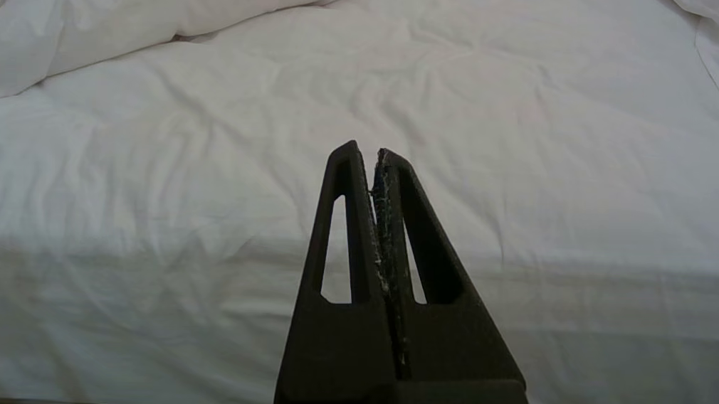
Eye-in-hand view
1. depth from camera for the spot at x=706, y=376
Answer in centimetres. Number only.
38.1
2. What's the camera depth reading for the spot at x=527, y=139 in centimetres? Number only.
41.3
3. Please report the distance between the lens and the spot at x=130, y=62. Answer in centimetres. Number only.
50.8
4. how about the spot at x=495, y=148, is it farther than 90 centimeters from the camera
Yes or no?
No
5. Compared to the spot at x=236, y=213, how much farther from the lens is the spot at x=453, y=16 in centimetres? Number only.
25.2
